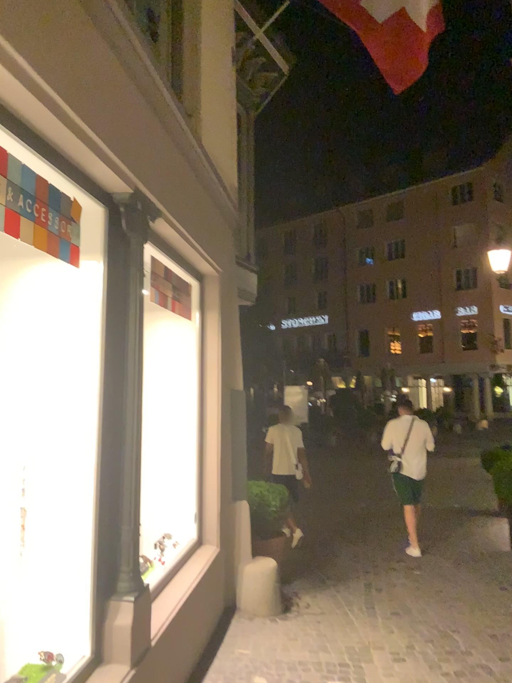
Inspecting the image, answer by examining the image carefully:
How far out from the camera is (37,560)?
2.70 m

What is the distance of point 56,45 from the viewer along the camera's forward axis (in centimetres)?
195

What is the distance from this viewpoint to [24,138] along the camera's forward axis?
83.5 inches

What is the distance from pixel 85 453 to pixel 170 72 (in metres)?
2.67

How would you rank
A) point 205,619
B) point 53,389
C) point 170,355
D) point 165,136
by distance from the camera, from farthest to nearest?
point 170,355, point 205,619, point 165,136, point 53,389

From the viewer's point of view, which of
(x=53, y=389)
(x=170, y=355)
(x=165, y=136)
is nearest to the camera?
(x=53, y=389)

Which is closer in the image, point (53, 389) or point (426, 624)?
point (53, 389)

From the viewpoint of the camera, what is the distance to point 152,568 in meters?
3.49

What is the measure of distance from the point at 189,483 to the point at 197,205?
7.30 ft

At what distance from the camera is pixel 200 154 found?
4062 millimetres

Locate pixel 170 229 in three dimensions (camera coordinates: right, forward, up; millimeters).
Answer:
(-521, 3527, 647)

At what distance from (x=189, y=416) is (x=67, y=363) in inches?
82.1

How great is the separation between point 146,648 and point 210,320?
2685 mm

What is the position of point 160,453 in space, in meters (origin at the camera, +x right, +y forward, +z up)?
(-0.79, 4.78, -1.00)

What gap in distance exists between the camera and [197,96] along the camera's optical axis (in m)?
4.25

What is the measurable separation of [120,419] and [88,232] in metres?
0.93

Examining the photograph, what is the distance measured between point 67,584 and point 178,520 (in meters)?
2.01

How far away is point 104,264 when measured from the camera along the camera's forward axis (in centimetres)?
276

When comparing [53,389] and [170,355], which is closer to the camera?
[53,389]

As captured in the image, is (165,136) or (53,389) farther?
(165,136)

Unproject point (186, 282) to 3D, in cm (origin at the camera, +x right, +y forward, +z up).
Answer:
(-55, 461, 41)

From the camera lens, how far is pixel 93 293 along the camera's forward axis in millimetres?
2797

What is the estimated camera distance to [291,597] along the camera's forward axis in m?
4.97
